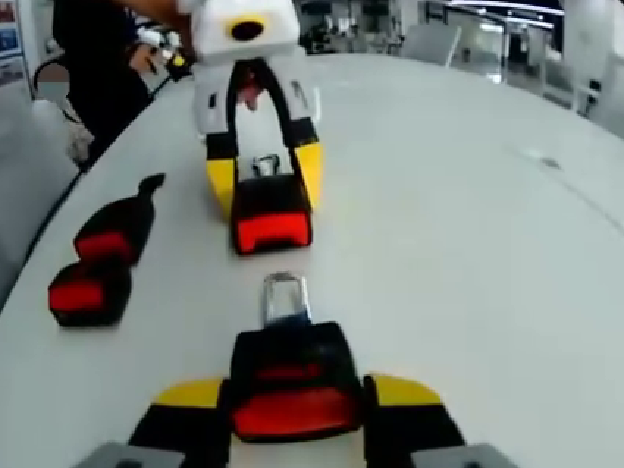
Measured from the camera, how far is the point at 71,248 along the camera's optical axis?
21.8 centimetres

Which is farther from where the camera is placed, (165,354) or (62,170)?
(62,170)

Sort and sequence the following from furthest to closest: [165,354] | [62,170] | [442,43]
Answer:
[442,43] > [62,170] > [165,354]

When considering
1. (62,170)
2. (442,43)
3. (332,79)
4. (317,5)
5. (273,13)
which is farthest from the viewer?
(317,5)

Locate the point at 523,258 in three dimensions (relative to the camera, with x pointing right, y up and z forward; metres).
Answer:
(0.153, -0.017, 0.185)

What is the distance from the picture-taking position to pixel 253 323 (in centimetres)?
15.7

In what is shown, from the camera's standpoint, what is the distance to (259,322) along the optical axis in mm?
158

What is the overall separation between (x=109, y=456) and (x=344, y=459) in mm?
89

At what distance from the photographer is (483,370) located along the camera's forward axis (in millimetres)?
125

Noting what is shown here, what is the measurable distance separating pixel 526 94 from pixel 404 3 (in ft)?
19.269

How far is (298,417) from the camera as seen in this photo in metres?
0.093

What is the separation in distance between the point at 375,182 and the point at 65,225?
1.052ft

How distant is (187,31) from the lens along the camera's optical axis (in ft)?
0.703

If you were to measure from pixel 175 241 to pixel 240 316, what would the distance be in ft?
0.311

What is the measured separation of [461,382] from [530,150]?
15.39 inches

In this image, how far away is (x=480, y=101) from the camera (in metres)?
0.587

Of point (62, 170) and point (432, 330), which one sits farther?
point (62, 170)

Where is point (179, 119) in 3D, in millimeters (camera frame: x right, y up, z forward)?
(-253, 225, 534)

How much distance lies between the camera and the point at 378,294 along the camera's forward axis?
170 mm

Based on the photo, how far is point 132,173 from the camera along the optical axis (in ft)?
1.105

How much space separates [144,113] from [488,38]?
6537 mm

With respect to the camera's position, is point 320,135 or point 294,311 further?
point 320,135

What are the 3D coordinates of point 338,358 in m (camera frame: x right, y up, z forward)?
(0.011, -0.048, 0.112)
